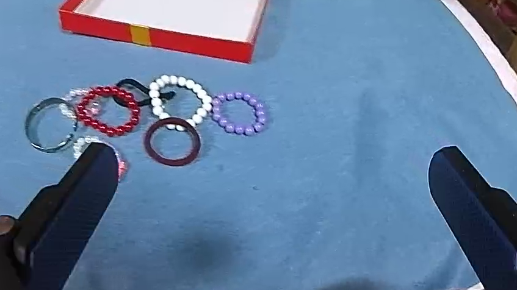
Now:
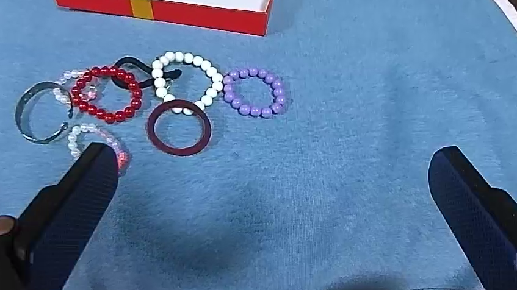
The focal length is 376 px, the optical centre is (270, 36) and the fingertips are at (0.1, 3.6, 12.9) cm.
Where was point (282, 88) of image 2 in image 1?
[263, 109]
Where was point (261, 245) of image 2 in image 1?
[244, 248]
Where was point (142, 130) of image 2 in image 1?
[139, 143]
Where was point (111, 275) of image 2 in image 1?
[108, 271]
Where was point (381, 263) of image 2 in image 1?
[354, 269]
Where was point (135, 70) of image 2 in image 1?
[134, 90]
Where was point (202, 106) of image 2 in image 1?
[193, 123]
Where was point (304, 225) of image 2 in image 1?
[283, 231]
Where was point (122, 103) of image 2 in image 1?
[122, 119]
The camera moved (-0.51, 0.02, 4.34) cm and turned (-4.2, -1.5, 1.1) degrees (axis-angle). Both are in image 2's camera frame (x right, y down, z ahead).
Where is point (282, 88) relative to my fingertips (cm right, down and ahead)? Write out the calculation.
Match in image 1: (263, 109)
Lens distortion: small
With the camera's turn undone = (263, 109) rotated by (4.2, 1.5, -1.1) degrees = (274, 81)
Parallax in x = 274 - 282 = -8 px, too small to triangulate
Depth ≈ 34.0 cm
Right of the camera = (x - centre x) × depth / focal length = (282 - 270) × 34.0 / 376 = 1.1 cm
Down from the camera = (y - centre y) × depth / focal length = (88 - 36) × 34.0 / 376 = 4.7 cm
From the fingertips = (right, down, depth) - fingertips = (1.1, 4.7, 34.0) - (0.1, 3.6, 12.9) = (1.0, 1.1, 21.1) cm
Would closing now pinch that exact spot? no
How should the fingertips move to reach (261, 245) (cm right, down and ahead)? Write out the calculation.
Match in image 1: (244, 248)
Lens distortion: too large to triangulate
Depth ≈ 25.2 cm
Right of the camera ≈ -0.7 cm
Down from the camera ≈ 15.7 cm
From the fingertips = (right, down, depth) - fingertips = (-0.7, 15.7, 25.2) - (0.1, 3.6, 12.9) = (-0.8, 12.1, 12.3) cm
Would closing now pinch that exact spot? no
